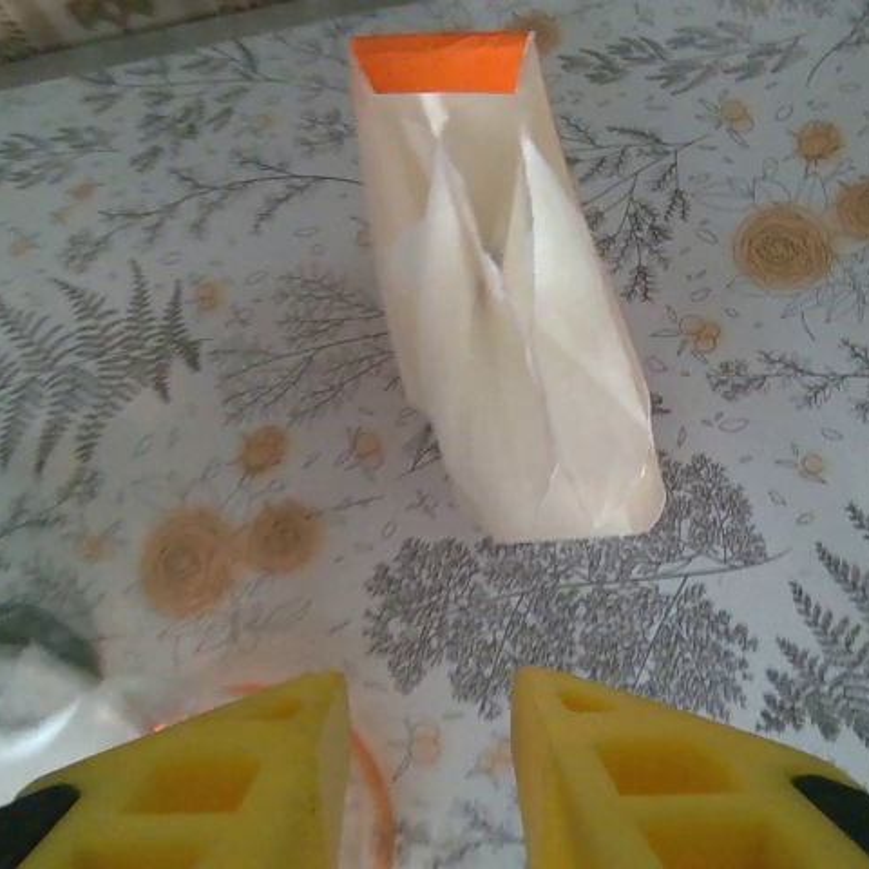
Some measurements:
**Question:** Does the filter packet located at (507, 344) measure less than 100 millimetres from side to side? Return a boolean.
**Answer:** True

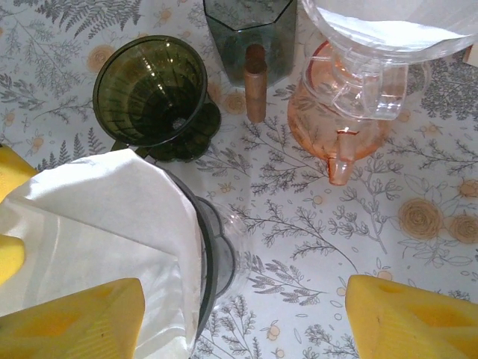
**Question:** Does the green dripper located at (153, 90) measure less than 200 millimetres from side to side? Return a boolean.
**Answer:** True

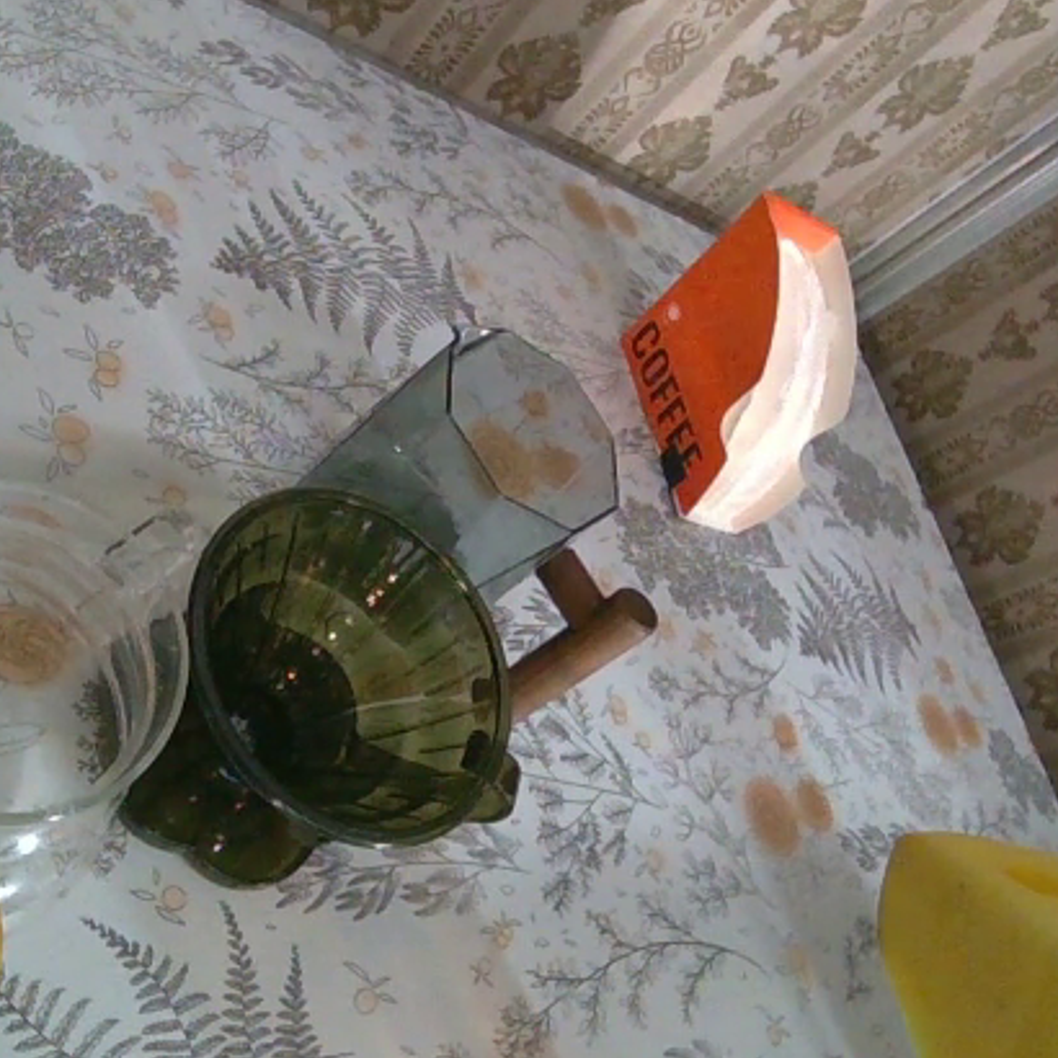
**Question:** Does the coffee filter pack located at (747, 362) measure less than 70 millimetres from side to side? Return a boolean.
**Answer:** False

